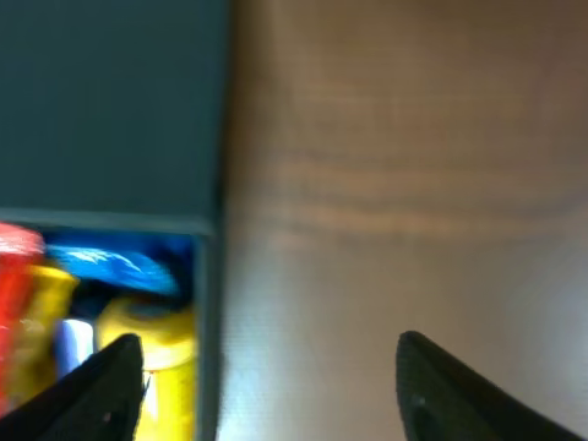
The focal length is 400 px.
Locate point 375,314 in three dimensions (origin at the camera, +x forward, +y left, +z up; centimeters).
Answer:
(26.3, -5.2, -6.1)

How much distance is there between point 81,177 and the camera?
15.0cm

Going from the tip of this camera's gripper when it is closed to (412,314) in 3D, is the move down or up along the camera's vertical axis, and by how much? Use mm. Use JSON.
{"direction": "down", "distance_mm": 27}

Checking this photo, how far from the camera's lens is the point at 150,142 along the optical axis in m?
0.154

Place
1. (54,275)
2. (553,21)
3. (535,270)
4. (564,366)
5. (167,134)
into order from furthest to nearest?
(564,366) > (535,270) > (553,21) > (54,275) > (167,134)

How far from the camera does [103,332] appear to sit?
0.661 ft

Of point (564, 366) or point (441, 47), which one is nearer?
point (441, 47)

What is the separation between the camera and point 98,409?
0.237 ft

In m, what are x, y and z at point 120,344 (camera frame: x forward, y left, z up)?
(0.083, 0.038, -0.027)

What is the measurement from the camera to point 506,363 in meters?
0.283

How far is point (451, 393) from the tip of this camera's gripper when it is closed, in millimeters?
44

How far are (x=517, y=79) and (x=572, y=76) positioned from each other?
3.1 centimetres

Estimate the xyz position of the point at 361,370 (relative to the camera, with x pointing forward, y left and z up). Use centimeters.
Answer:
(27.6, -4.6, -10.3)

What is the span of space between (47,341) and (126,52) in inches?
6.39

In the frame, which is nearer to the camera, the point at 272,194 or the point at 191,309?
the point at 191,309

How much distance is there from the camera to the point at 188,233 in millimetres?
153

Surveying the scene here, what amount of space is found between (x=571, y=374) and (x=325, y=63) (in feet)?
0.888

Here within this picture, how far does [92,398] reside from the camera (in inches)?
2.74

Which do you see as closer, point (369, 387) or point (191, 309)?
point (191, 309)

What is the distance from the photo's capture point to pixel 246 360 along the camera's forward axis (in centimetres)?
26.6

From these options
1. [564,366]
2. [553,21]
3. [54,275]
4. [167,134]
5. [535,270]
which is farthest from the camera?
[564,366]

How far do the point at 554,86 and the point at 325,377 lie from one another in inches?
8.87

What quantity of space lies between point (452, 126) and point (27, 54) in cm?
21.5

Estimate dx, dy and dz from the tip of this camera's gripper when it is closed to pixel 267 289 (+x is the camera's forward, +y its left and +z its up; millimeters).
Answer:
(157, 10, -10)

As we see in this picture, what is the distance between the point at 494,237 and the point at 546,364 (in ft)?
0.351

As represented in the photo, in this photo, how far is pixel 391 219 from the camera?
24.5 cm

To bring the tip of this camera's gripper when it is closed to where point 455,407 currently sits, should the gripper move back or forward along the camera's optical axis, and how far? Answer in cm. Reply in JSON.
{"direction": "back", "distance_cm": 2.9}
